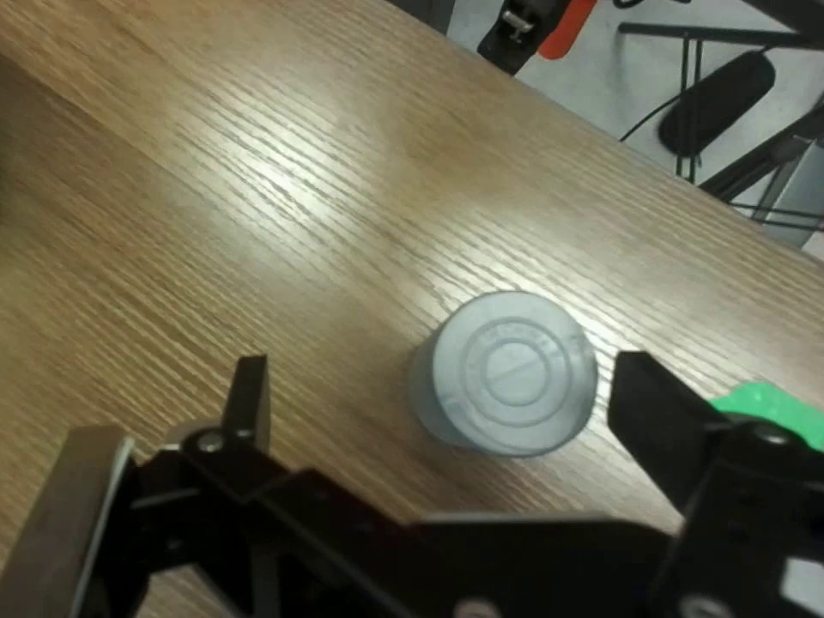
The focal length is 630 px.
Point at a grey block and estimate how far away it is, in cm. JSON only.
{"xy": [514, 373], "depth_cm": 16.8}
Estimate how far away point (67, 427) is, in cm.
24.1
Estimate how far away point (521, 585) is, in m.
0.083
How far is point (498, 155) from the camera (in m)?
0.253
